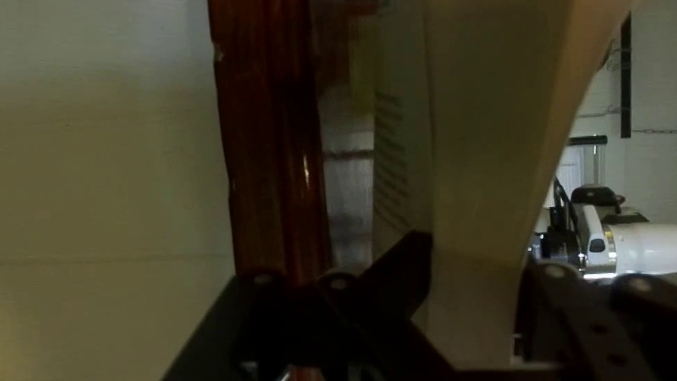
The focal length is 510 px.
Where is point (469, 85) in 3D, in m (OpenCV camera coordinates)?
(0.035, -0.028, 0.132)

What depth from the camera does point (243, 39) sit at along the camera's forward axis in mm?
199

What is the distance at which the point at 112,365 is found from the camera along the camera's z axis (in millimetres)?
327

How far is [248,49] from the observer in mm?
200

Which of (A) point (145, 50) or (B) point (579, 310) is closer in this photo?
(B) point (579, 310)

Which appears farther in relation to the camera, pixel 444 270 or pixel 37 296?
pixel 37 296

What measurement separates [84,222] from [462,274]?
0.825 ft

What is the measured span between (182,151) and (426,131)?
187mm

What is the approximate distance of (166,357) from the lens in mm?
318

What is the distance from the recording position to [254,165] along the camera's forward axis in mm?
210

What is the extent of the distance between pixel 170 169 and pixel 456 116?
204mm

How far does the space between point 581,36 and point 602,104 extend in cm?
271.4

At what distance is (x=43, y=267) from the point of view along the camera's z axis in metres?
0.325

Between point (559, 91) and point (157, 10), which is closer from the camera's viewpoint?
point (559, 91)

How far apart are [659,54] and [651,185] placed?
64.9 centimetres

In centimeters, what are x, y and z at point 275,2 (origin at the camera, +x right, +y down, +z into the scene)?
(-2.4, -7.3, 19.6)

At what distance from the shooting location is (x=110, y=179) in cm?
30.4

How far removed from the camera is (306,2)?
198 millimetres

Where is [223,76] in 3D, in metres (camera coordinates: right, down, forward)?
(-0.045, -0.045, 0.203)

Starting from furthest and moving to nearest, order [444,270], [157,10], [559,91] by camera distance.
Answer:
[157,10], [444,270], [559,91]

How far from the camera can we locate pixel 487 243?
141 mm

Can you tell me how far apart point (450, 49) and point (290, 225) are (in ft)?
0.361

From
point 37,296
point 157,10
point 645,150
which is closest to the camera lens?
point 157,10
